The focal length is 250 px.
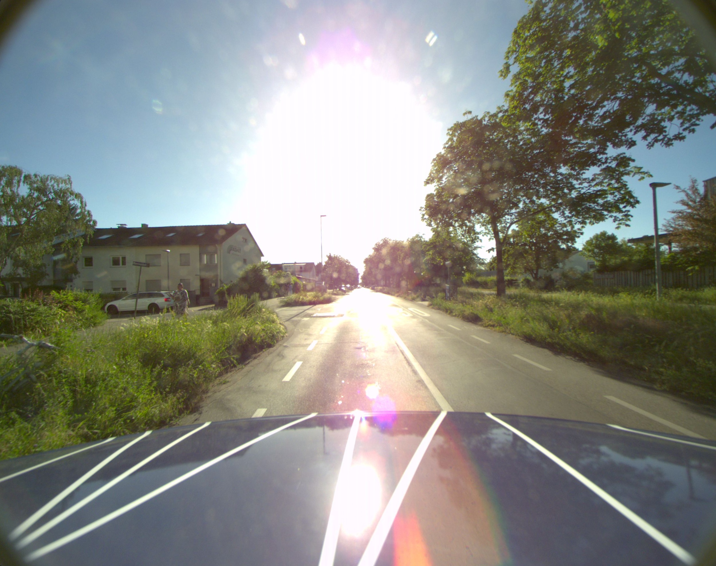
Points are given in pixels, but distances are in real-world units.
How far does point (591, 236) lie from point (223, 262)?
276ft

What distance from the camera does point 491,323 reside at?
8653 millimetres

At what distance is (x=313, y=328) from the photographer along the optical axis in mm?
9708

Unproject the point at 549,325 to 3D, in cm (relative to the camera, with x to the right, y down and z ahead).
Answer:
(518, 109, 684)

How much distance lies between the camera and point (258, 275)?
24407 mm

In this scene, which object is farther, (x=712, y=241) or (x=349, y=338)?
(x=712, y=241)

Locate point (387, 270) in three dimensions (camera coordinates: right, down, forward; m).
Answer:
(6.45, -3.40, 57.09)

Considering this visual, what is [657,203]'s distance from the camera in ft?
29.2

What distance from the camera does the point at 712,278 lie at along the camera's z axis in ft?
38.6

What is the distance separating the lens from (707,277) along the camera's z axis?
39.2ft

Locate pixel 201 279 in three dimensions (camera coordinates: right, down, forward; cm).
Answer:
(-1702, -66, 2715)

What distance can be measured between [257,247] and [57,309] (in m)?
27.7

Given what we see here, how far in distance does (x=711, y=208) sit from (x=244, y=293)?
98.0 ft

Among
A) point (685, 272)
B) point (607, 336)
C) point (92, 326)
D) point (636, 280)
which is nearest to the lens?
point (607, 336)

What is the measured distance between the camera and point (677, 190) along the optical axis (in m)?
13.1

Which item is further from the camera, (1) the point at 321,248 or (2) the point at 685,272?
(1) the point at 321,248

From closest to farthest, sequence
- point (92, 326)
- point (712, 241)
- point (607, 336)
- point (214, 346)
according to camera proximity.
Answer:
point (214, 346)
point (607, 336)
point (92, 326)
point (712, 241)

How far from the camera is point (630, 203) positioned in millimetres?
10303

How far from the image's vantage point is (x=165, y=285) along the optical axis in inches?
1063

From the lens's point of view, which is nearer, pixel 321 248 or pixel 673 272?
pixel 673 272

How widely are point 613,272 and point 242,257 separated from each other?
112ft

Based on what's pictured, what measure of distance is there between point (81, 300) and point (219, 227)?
893 inches

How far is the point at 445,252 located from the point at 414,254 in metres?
8.70
